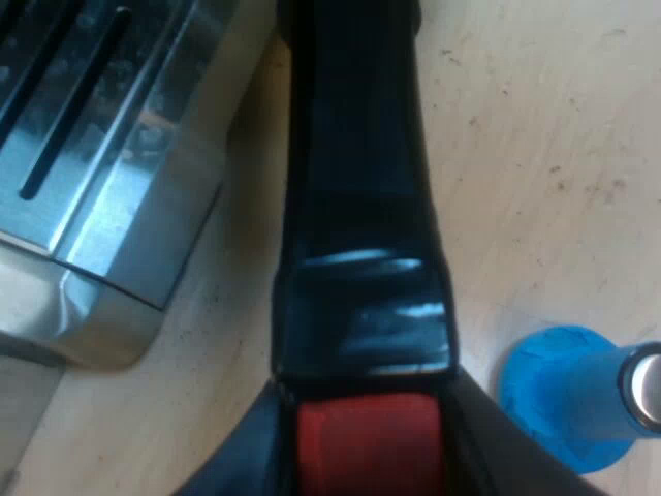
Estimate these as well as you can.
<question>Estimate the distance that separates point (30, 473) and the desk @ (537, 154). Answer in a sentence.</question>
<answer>That's roughly 22.1 cm.</answer>
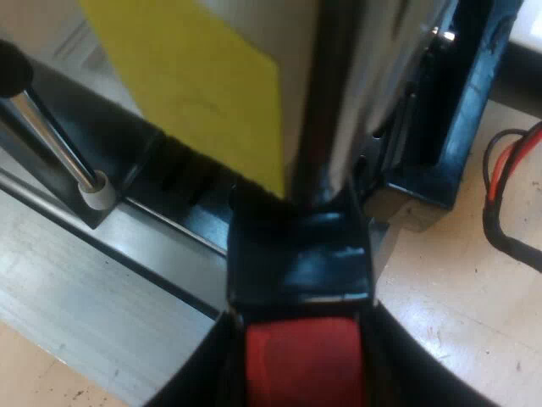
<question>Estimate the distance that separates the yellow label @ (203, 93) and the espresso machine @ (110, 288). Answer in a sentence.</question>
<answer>That's roughly 20.5 cm.</answer>
